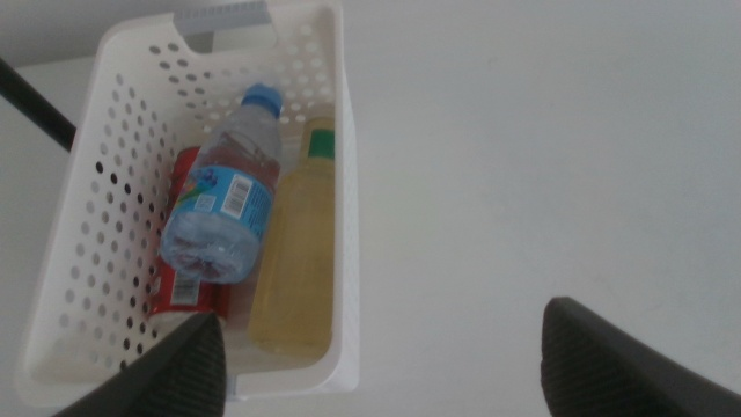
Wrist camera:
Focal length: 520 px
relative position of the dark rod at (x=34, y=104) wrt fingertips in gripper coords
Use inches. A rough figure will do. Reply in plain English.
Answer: The gripper-frame move from the fingertips to the dark rod at (x=34, y=104) is 9 inches left, 0 inches up and 11 inches forward.
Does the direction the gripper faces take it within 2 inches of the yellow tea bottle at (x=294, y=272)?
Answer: No
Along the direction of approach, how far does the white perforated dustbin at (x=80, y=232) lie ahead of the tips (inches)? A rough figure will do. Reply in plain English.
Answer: The remaining forward travel before the fingers are even with the white perforated dustbin at (x=80, y=232) is 8 inches.
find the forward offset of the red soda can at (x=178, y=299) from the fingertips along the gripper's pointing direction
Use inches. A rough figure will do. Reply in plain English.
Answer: The fingertips would draw level with the red soda can at (x=178, y=299) after a forward move of 9 inches.
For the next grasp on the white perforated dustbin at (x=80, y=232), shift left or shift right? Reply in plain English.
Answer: The white perforated dustbin at (x=80, y=232) lies to the gripper's left.
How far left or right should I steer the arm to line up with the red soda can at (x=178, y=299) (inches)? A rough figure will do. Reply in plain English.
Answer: Lining my fingers up with the red soda can at (x=178, y=299) takes a sideways move of 6 inches left.
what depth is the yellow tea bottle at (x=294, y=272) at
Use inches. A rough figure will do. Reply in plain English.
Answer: The picture puts the yellow tea bottle at (x=294, y=272) at a depth of 15 inches.
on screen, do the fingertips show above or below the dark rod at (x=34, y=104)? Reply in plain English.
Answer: In the 2D image, the fingertips are below the dark rod at (x=34, y=104).
